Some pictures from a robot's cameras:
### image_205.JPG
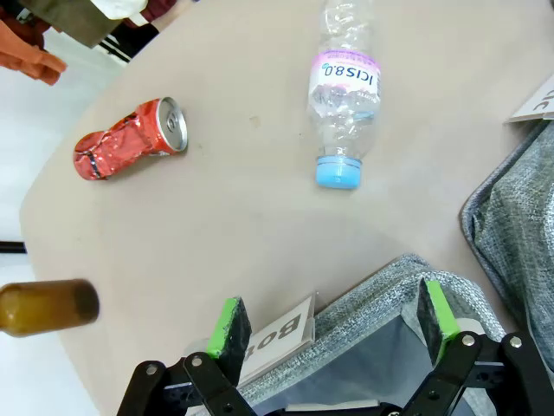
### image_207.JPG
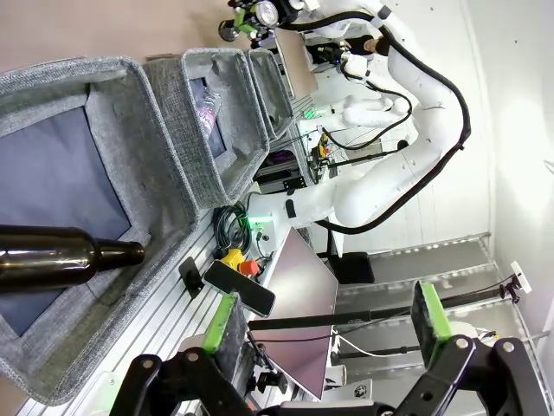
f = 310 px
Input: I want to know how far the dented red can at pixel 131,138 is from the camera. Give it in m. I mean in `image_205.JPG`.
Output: Estimated at 0.258 m.
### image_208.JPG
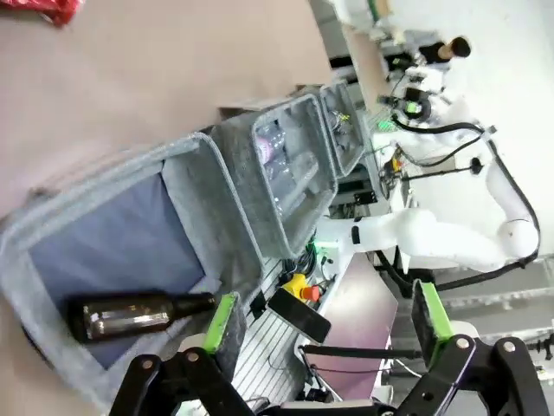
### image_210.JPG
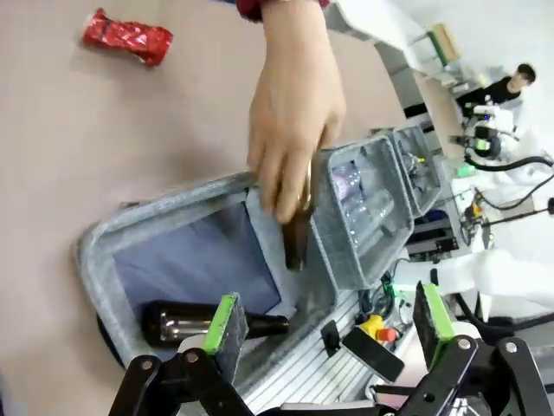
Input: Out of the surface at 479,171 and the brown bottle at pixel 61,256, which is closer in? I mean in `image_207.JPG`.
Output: The brown bottle at pixel 61,256.
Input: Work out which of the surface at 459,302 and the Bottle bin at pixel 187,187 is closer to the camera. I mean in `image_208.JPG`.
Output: The Bottle bin at pixel 187,187.
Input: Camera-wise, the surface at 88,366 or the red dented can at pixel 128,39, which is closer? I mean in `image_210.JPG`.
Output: The surface at 88,366 is in front.
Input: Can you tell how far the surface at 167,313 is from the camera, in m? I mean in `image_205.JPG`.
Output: Somewhere near 0.278 m.
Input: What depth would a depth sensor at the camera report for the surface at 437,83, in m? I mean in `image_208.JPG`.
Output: Somewhere near 1.645 m.
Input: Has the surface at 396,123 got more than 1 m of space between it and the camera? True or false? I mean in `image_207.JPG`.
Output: true
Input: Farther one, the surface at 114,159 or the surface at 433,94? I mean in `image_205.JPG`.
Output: The surface at 114,159 is farther.
